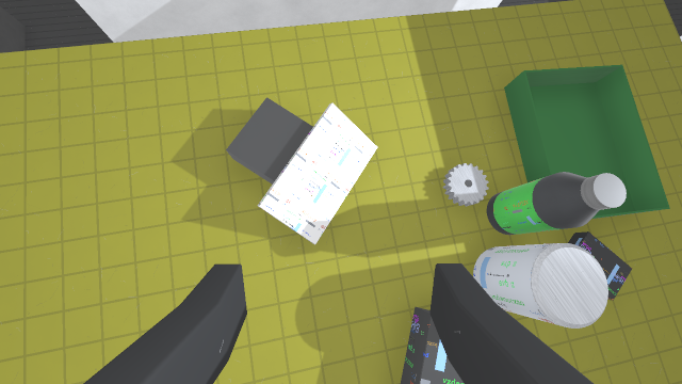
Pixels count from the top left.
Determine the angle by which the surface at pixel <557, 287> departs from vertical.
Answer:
Around 90°
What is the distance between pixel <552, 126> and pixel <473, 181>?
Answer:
Around 16 cm
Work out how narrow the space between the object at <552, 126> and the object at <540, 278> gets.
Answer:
Around 5 cm
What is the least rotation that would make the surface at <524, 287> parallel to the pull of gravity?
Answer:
Around 0°
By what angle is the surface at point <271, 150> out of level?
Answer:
Around 0°
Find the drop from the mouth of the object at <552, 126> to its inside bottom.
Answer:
Around 4 cm
